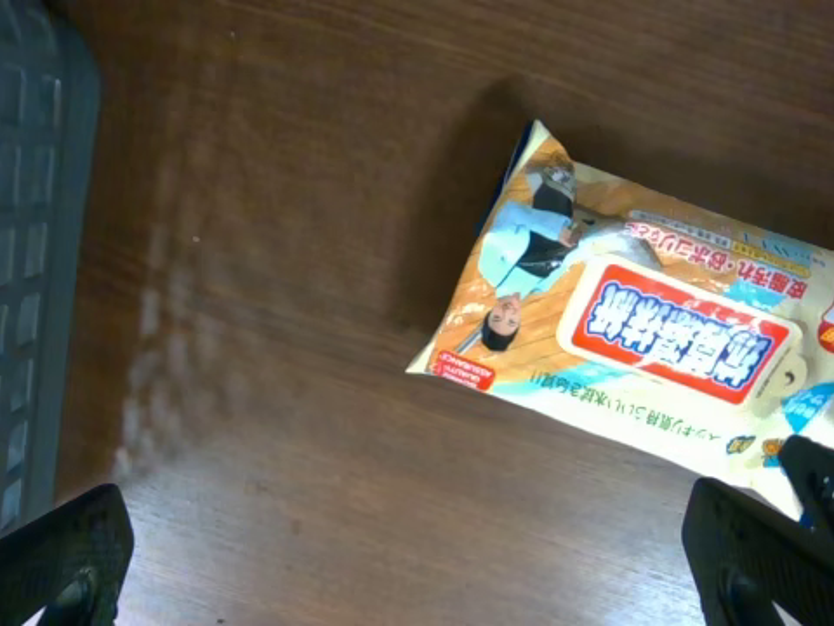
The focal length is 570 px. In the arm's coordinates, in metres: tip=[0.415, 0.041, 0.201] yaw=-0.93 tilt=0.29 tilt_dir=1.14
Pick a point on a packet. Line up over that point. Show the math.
Packet: pixel (690, 332)
Where the gripper would land: (463, 315)
Error right in the picture ≈ 0.101 m
Error up in the picture ≈ -0.005 m
Picture right, in the arm's axes = (cos(yaw), sin(yaw)) = (cos(-0.93), sin(-0.93)) = (0.598, -0.802)
Picture up, in the arm's axes = (-sin(yaw), cos(yaw)) = (0.802, 0.598)
Move = error right * picture right + error up * picture up = 0.101 * (0.598, -0.802) + (-0.005) * (0.802, 0.598) = (0.056, -0.084) m
Target = tip + move = (0.415, 0.041) + (0.056, -0.084) = (0.471, -0.043) m
Distance to move = sqrt(0.056^2 + (-0.084)^2) = 0.101 m
Lined up already (within 0.02 m)? 0.101 >= 0.02, so no
